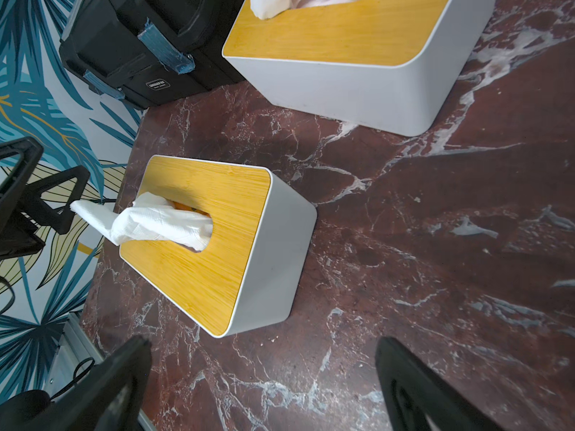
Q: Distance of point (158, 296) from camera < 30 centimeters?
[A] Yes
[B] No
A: B
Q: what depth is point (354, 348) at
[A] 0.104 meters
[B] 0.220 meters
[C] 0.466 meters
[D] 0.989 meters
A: B
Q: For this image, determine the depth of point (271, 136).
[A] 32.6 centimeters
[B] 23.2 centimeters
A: A
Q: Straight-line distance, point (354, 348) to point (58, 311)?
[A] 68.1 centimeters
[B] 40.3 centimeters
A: A
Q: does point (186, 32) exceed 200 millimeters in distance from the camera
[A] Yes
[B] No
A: A
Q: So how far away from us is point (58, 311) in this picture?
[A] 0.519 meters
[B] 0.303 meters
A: A
